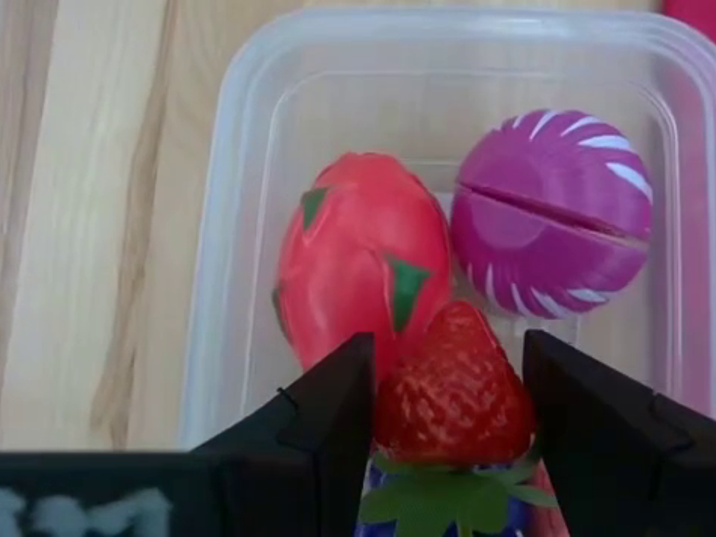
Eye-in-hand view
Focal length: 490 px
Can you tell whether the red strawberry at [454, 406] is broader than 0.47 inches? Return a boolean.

True

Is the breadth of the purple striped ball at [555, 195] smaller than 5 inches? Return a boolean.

True

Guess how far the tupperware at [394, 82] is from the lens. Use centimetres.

Its depth is about 17.1 centimetres.

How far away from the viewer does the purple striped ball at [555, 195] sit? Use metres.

The depth is 0.115 metres.

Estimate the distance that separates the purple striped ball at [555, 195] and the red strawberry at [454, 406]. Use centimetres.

roughly 5.8 centimetres

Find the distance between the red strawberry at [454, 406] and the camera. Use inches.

Somewhere near 3.4 inches.

